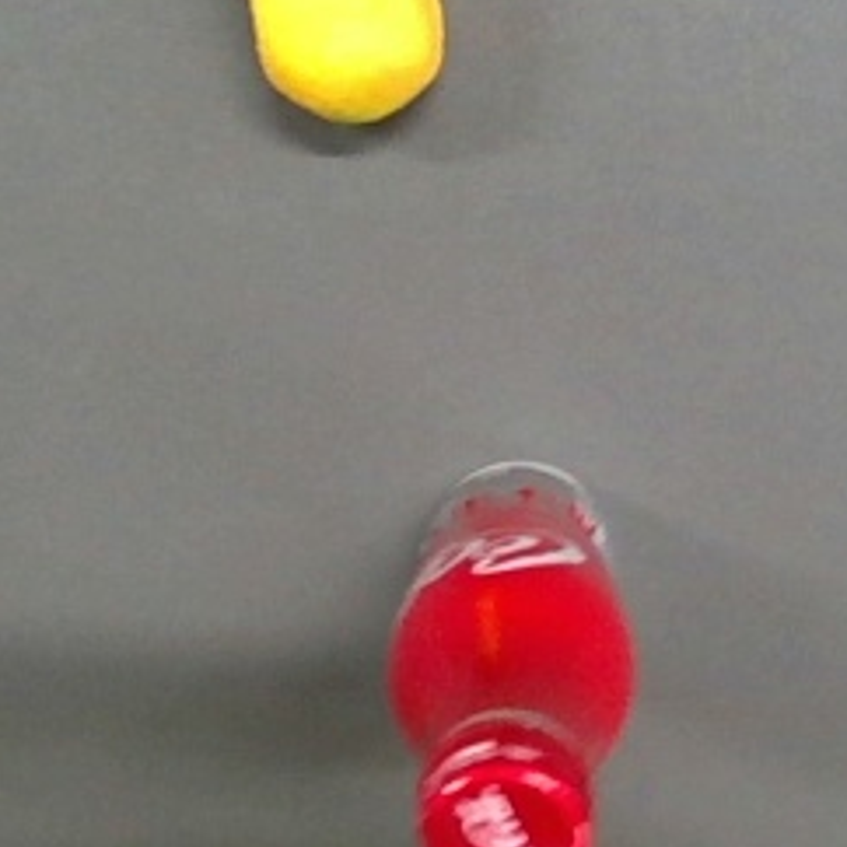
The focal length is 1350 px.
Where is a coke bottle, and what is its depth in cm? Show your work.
Location: (512, 642)
Opposite edges: (390, 687), (631, 687)
Size in the image = 631 - 390 = 241 px
True size ≈ 4.7 cm
Distance = focal length × true size / size in the image = 1350 × 4.7 / 241 = 26.3 cm
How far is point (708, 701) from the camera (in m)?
0.396
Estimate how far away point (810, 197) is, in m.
0.360
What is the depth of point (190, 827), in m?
0.404
